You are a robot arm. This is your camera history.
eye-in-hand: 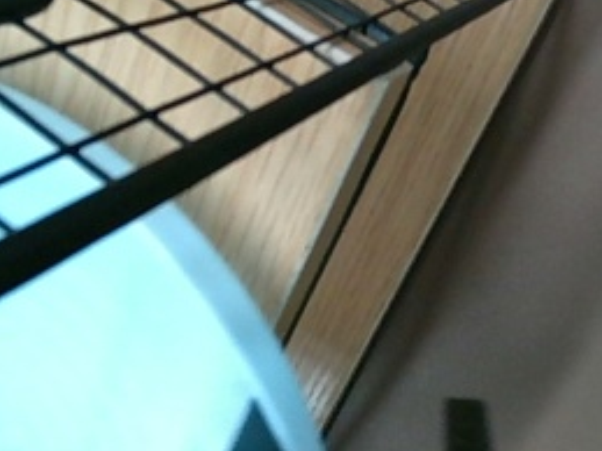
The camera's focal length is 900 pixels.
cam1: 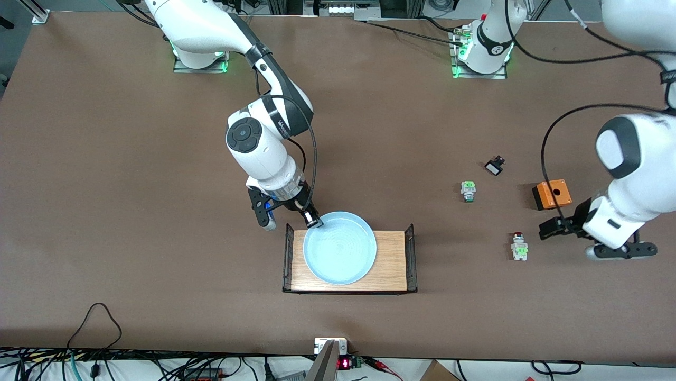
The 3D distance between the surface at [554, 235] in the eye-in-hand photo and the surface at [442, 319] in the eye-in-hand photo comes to 5.7 cm.
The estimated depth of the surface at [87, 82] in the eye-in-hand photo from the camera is 16.1 cm.
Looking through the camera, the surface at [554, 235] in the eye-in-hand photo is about 30.7 cm away.
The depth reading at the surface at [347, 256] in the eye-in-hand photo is 32.3 cm.
